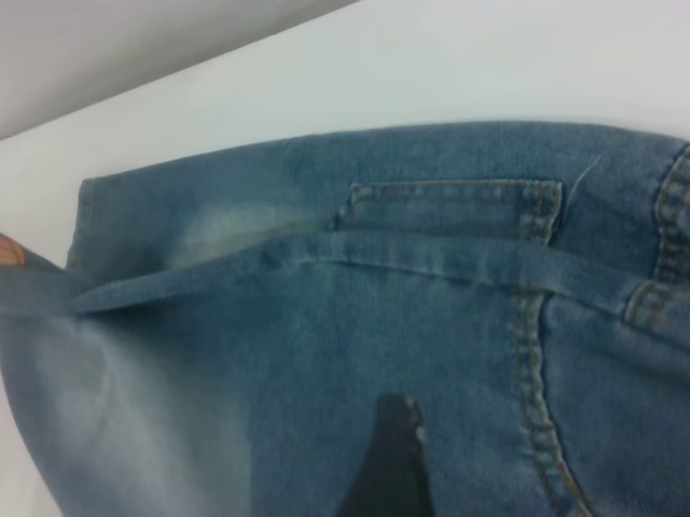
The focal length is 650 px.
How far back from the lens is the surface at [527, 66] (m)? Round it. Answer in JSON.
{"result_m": 0.27}
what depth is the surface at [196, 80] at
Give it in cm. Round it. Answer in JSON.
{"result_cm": 44}
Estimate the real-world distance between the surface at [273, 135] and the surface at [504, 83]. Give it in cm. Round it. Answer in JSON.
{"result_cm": 14}
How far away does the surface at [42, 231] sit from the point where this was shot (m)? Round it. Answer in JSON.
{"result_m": 0.54}
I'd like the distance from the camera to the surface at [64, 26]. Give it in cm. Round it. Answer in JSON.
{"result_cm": 49}
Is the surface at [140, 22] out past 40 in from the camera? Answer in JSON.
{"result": false}
